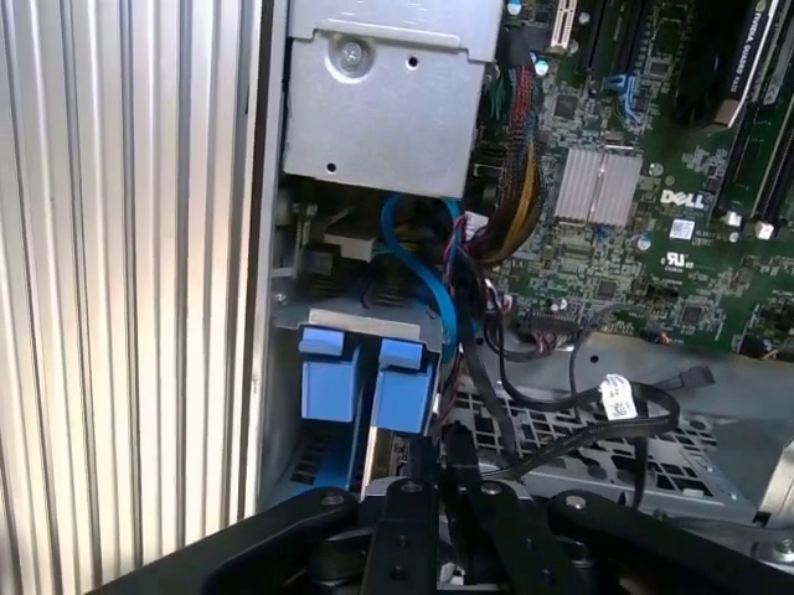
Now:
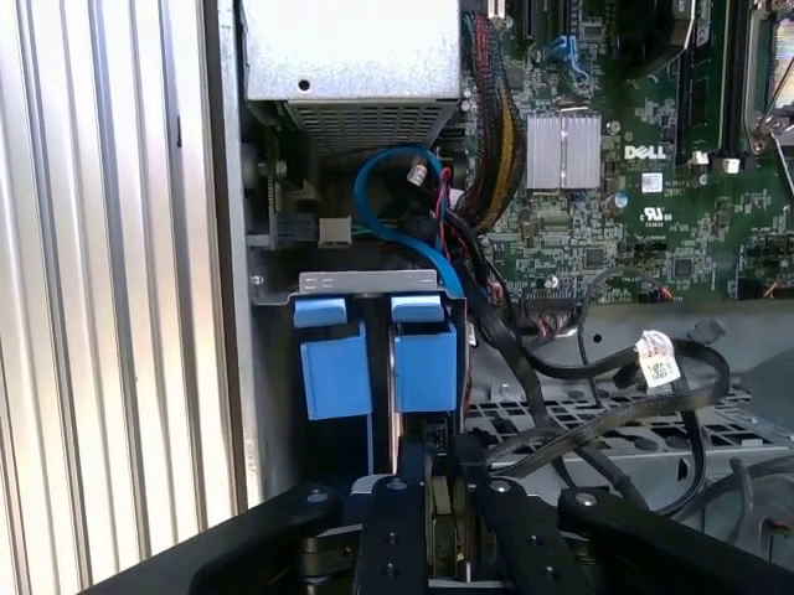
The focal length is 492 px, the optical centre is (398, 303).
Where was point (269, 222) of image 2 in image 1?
[294, 255]
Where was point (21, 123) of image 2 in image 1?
[113, 75]
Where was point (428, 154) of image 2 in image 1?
[447, 201]
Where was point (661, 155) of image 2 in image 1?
[699, 204]
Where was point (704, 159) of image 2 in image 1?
[736, 221]
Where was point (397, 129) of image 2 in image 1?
hidden
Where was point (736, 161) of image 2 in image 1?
[769, 228]
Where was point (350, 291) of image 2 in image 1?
[349, 329]
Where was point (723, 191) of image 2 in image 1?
[754, 250]
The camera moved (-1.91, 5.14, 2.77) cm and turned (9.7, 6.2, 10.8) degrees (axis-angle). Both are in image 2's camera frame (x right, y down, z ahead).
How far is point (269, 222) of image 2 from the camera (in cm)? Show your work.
In image 1: (294, 255)
Lens distortion: small
Corrected for the turn = (294, 255) rotated by (-9.7, -6.2, -10.8) degrees = (237, 364)
Parallax in y = 364 - 222 = 142 px
Pixels from centre = 364 - 303 = 61 px
Depth = (focal length · move down - pixels from centre · move ahead) / parallax = (492 · 5.14 - 61 · 2.77) / 142 = (2528.88 - 168.97) / 142 = 2359.91 / 142 = 16.6 cm
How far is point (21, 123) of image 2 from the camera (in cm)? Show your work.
In image 1: (113, 75)
Lens distortion: small
Corrected for the turn = (113, 75) rotated by (-9.7, -6.2, -10.8) degrees = (24, 218)
Parallax in y = 218 - 123 = 95 px
Pixels from centre = 218 - 303 = -85 px
Depth = (focal length · move down - pixels from centre · move ahead) / parallax = (492 · 5.14 - (-85) · 2.77) / 95 = (2528.88 - (-235.45)) / 95 = 2764.33 / 95 = 29.1 cm
